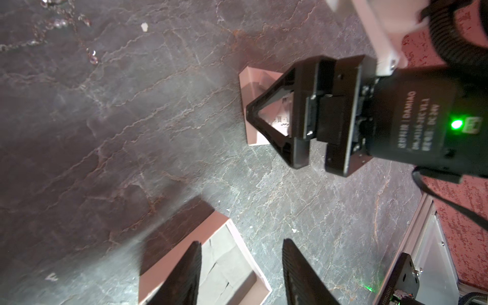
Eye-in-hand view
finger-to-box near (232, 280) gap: 8.6cm
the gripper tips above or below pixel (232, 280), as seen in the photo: above
